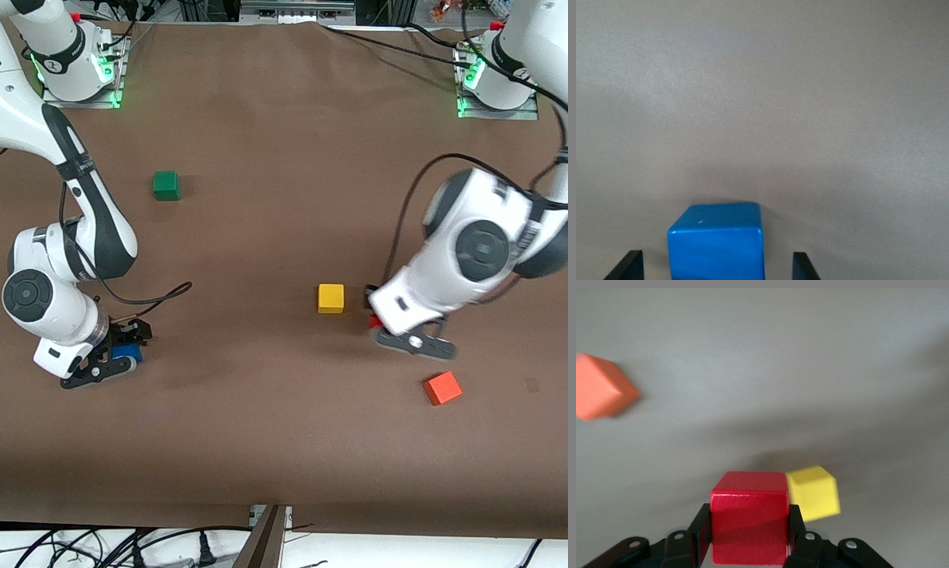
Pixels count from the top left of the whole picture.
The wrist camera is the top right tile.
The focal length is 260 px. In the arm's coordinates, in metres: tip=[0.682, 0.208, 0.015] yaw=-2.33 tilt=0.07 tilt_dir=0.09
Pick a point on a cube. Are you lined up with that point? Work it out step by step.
Cube: pixel (716, 269)
Where the gripper would land: (720, 259)
Error right in the picture ≈ 0.002 m
Error up in the picture ≈ 0.011 m (measured parallel to the ground, though from here the point appears below the landing spot)
Picture right, in the arm's axes = (cos(yaw), sin(yaw)) = (cos(-2.33), sin(-2.33)) = (-0.688, -0.725)
Picture up, in the arm's axes = (-sin(yaw), cos(yaw)) = (0.725, -0.688)
Move = error right * picture right + error up * picture up = 0.002 * (-0.688, -0.725) + 0.011 * (0.725, -0.688) = (0.007, -0.009) m
Target = tip + move = (0.682, 0.208) + (0.007, -0.009) = (0.689, 0.199) m
Distance to move = sqrt(0.007^2 + (-0.009)^2) = 0.011 m
Lined up (within 0.02 m)? 0.011 < 0.02, so yes
